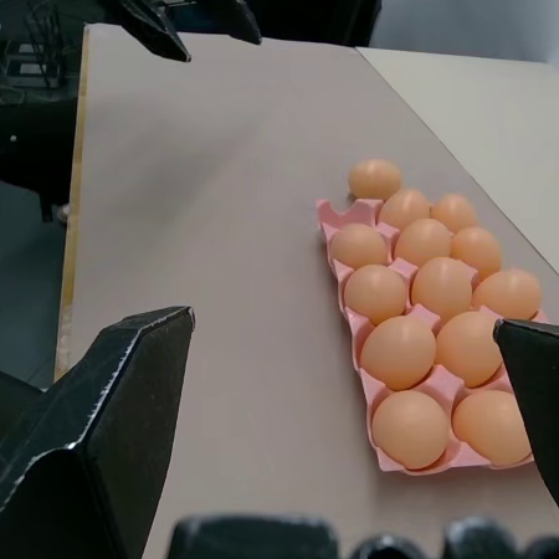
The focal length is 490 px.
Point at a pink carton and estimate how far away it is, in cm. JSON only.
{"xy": [442, 385], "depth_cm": 27.2}
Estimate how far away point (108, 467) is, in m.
0.061
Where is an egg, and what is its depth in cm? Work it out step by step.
Pixel: (487, 421)
Edges: (478, 393), (499, 465)
Size in the image = √((499 - 478)² + (465 - 393)²) = 75 px
True size ≈ 3.8 cm
Depth = focal length × true size / size in the image = 490 × 3.8 / 75 = 24.8 cm
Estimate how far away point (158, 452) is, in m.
0.079
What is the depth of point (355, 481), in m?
0.254
